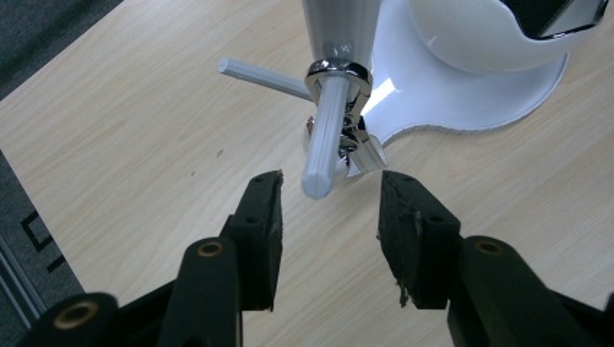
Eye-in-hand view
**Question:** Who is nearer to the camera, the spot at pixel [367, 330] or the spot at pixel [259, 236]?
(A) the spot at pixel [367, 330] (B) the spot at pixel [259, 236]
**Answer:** B

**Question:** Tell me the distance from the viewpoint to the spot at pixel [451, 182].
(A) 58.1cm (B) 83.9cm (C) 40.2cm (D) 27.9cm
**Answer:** D

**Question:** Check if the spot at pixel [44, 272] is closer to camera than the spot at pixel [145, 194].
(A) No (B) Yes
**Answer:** A

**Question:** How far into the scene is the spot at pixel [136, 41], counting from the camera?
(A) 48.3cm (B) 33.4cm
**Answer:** B

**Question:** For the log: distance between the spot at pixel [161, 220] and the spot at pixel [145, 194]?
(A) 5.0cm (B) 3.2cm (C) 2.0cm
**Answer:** B

